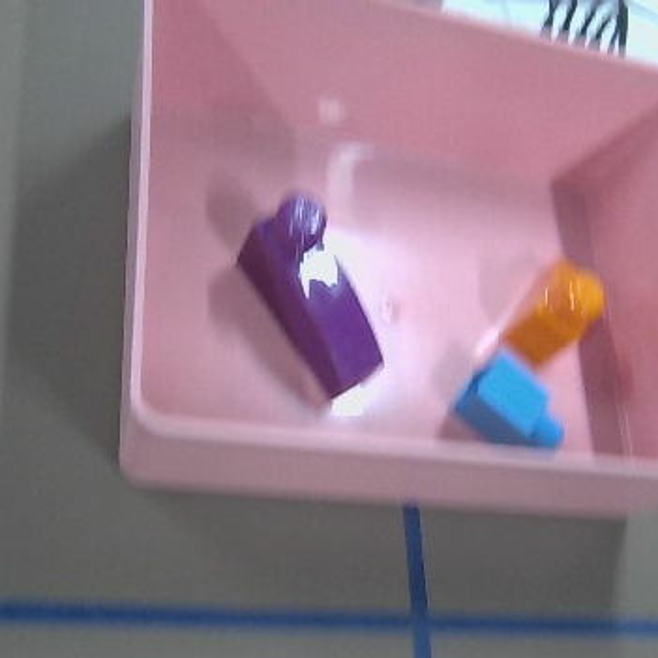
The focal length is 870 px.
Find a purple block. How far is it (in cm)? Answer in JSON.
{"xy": [299, 276], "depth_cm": 45.3}
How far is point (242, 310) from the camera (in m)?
0.475
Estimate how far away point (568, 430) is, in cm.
52.0
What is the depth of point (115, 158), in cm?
48.1
